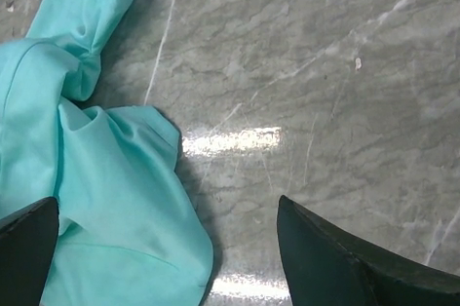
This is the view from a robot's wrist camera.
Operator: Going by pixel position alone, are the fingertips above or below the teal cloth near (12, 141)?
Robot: Below.
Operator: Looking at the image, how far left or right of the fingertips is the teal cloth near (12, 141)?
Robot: Left by 0.146 m.
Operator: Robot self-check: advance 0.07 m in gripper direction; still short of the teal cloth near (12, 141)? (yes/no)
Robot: Yes.
